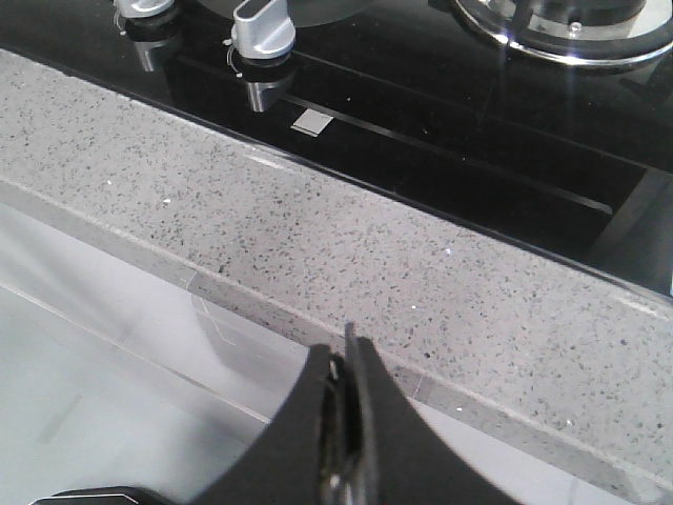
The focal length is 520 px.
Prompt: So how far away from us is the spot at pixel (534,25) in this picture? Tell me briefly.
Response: 35.8 cm from the camera.

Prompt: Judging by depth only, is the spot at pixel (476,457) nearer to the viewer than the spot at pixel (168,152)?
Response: Yes.

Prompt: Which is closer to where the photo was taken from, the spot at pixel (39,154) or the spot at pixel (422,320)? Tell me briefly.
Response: Looks like the spot at pixel (422,320).

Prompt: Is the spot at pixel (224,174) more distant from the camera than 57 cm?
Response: No.

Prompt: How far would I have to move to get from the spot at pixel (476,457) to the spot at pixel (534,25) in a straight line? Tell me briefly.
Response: Straight line: 28.1 cm.

